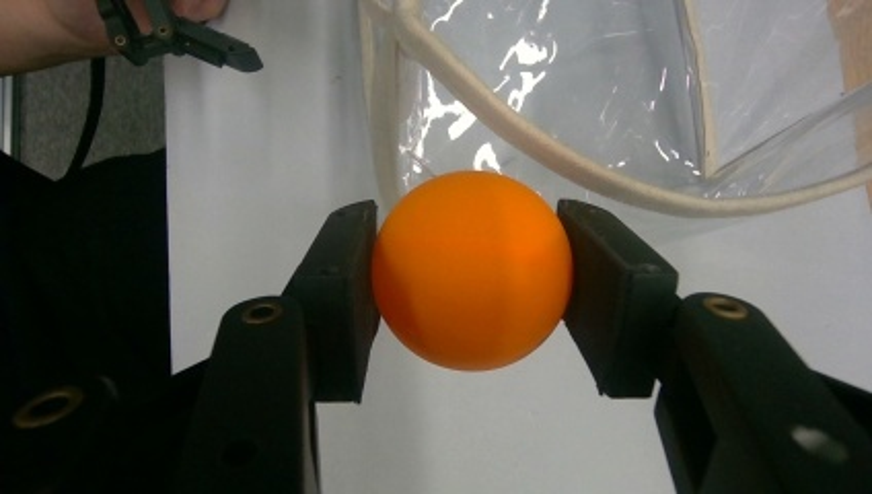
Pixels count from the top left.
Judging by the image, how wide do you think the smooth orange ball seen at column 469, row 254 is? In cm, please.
4.3

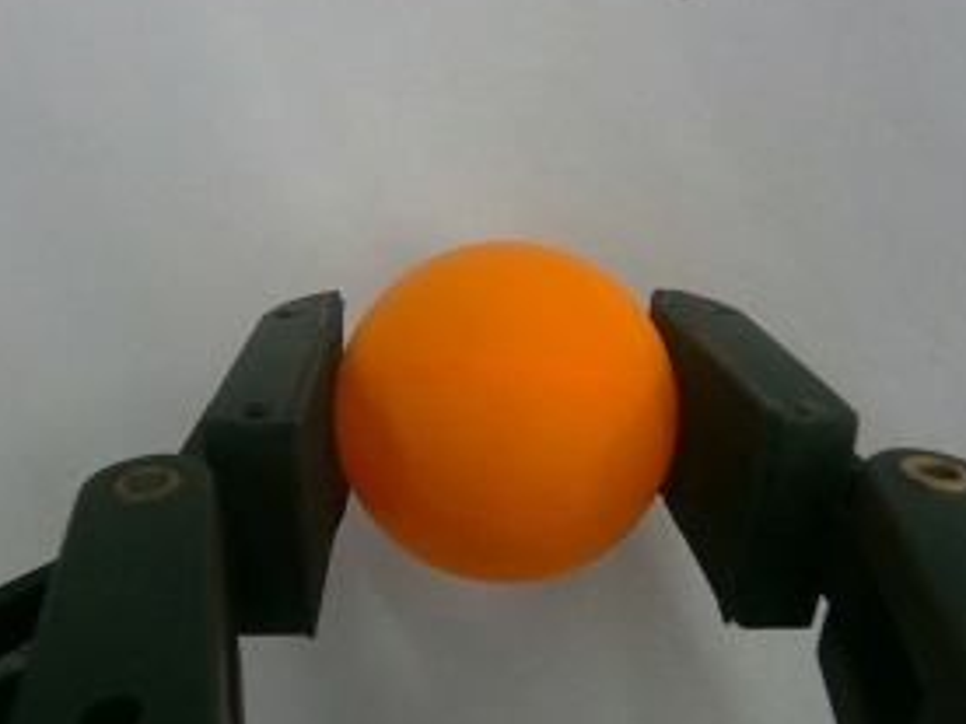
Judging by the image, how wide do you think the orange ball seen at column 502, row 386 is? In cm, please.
4.2

